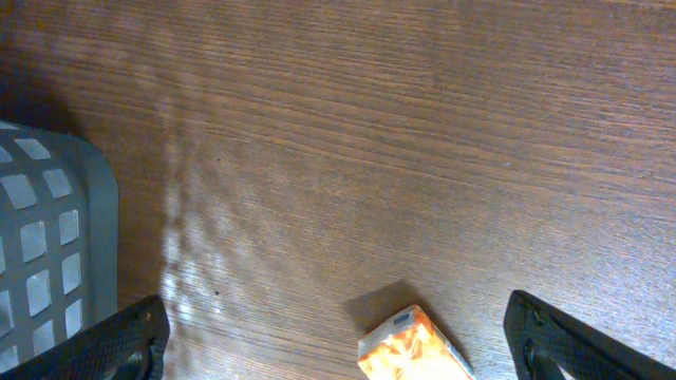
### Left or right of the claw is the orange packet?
right

